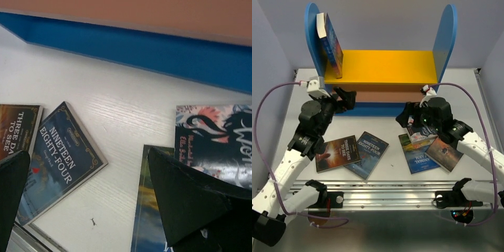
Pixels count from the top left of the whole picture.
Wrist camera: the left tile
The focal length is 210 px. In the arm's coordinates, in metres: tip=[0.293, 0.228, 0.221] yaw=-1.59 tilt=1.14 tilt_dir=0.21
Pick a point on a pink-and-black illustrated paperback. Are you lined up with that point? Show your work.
Pink-and-black illustrated paperback: at (220, 142)
Where the gripper would land if lowered vertically: (150, 163)
Error right in the picture ≈ 0.097 m
Error up in the picture ≈ 0.023 m
Picture right, in the arm's axes = (cos(yaw), sin(yaw)) = (cos(-1.59), sin(-1.59)) = (-0.019, -1.000)
Picture up, in the arm's axes = (-sin(yaw), cos(yaw)) = (1.000, -0.019)
Move = error right · picture right + error up · picture up = 0.097 · (-0.019, -1.000) + 0.023 · (1.000, -0.019) = (0.021, -0.097) m
New position = tip + move = (0.293, 0.228) + (0.021, -0.097) = (0.314, 0.131) m
Length of the move = √(0.021² + (-0.097)²) = 0.099 m
Lined up (within 0.02 m)? 0.099 ≥ 0.02, so no
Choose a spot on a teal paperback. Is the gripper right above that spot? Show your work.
Teal paperback: at (146, 204)
Where the gripper would land if lowered vertically: (150, 163)
Error right in the picture ≈ -0.010 m
Error up in the picture ≈ -0.061 m
Picture right, in the arm's axes = (cos(yaw), sin(yaw)) = (cos(-1.59), sin(-1.59)) = (-0.019, -1.000)
Picture up, in the arm's axes = (-sin(yaw), cos(yaw)) = (1.000, -0.019)
Move = error right · picture right + error up · picture up = -0.010 · (-0.019, -1.000) + (-0.061) · (1.000, -0.019) = (-0.061, 0.011) m
New position = tip + move = (0.293, 0.228) + (-0.061, 0.011) = (0.232, 0.239) m
Length of the move = √((-0.061)² + 0.011²) = 0.062 m
Lined up (within 0.02 m)? 0.062 ≥ 0.02, so no
